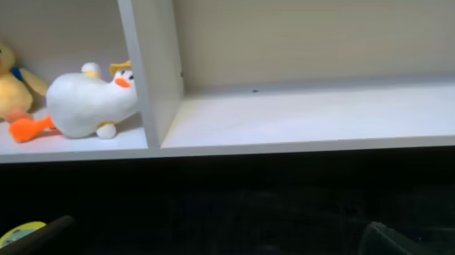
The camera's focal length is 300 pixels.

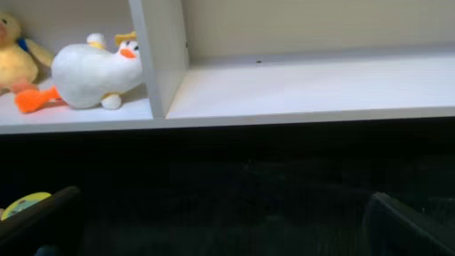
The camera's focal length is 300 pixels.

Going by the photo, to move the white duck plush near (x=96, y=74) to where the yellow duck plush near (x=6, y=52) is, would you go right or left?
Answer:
left
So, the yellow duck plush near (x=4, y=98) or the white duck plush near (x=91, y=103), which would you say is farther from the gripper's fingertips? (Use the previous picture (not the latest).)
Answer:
the yellow duck plush
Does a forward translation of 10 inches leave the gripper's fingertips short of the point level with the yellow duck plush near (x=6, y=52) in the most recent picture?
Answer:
yes
